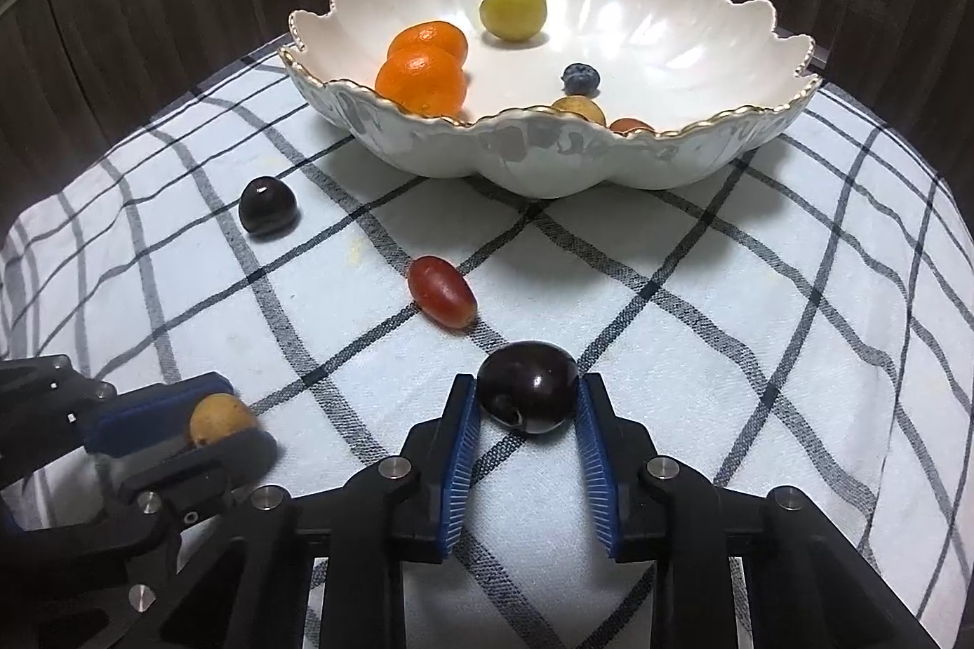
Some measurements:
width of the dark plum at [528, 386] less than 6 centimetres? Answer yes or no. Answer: Yes
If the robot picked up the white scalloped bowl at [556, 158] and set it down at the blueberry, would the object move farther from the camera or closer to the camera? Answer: farther
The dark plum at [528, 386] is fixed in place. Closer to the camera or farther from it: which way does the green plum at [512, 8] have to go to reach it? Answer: closer
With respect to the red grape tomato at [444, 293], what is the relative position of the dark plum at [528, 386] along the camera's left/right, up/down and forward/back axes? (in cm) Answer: 2.8 to the right / 2.2 down / 3.2 back
